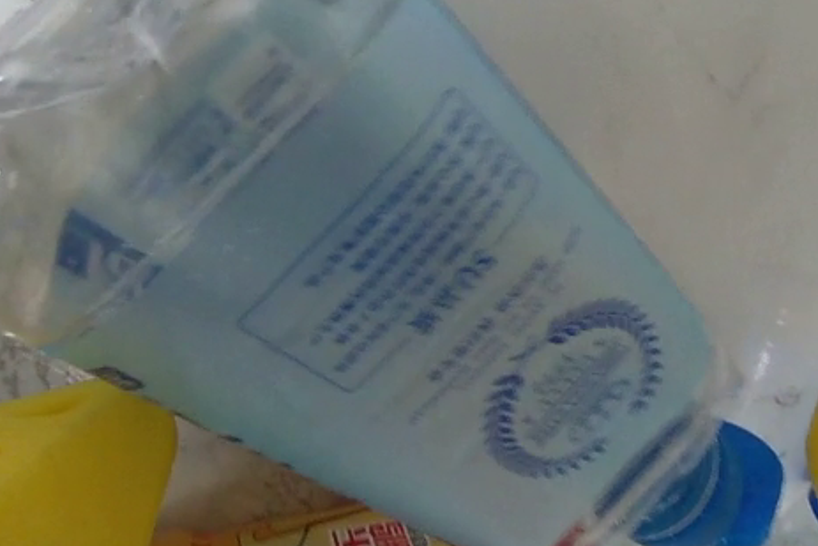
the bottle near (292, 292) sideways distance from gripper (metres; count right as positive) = -0.020
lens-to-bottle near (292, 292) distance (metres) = 0.071
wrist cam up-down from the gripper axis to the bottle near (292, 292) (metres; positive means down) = -0.028
